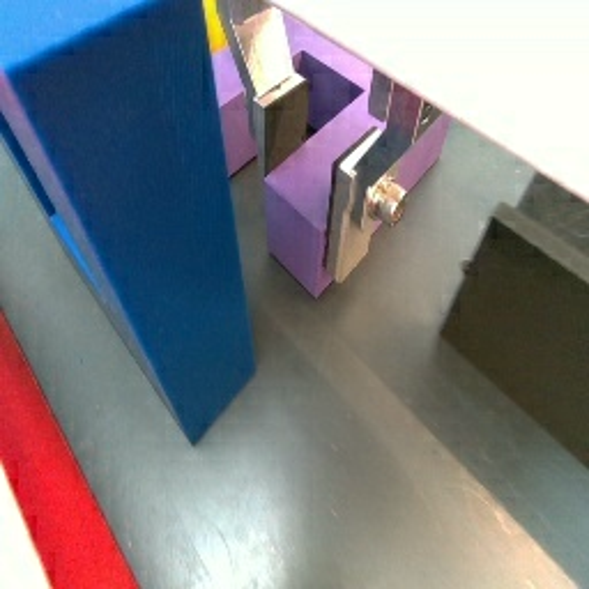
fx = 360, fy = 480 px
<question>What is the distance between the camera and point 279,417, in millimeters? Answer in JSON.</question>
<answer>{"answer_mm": 128}</answer>
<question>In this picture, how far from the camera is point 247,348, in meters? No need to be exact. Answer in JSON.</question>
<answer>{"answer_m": 0.12}</answer>
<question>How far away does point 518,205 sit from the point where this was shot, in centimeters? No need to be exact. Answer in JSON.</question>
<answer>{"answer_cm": 16}</answer>
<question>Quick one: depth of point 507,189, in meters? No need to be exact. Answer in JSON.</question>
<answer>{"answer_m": 0.18}</answer>
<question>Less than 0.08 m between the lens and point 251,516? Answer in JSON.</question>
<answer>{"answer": false}</answer>
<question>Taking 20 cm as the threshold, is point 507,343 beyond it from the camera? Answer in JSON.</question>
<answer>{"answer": false}</answer>
